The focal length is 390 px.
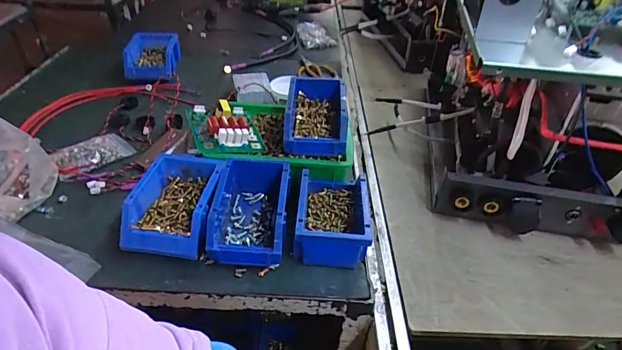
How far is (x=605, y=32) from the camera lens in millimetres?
555

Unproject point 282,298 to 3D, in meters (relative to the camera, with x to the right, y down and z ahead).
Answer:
(-0.038, 0.162, 0.511)

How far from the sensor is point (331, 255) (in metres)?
0.533

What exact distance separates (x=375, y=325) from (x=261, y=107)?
1.494ft

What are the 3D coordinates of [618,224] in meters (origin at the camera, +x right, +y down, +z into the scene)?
(0.476, 0.076, 0.600)

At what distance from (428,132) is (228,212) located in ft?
1.509

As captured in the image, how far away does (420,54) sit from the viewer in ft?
3.846

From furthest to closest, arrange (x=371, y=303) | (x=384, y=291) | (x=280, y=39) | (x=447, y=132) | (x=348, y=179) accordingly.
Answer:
(x=280, y=39), (x=447, y=132), (x=348, y=179), (x=384, y=291), (x=371, y=303)

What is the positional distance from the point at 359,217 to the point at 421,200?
178 mm

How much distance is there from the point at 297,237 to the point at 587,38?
18.45 inches

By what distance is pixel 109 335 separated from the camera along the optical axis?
0.241m

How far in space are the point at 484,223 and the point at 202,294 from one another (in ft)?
1.525

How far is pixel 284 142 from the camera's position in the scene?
0.632m

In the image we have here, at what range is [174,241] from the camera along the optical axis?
20.71 inches

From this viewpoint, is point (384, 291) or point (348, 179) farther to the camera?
point (348, 179)

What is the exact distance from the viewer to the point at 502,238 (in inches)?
25.22

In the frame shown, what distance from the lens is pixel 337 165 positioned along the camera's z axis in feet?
2.084

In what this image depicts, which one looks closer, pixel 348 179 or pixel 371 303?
pixel 371 303

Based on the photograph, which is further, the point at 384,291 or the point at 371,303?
the point at 384,291

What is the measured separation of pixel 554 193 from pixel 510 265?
0.127m

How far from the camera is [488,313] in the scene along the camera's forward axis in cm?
53.7

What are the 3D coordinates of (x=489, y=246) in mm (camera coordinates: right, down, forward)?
(291, 117, 631)

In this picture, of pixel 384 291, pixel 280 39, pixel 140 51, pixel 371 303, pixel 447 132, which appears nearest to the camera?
pixel 371 303
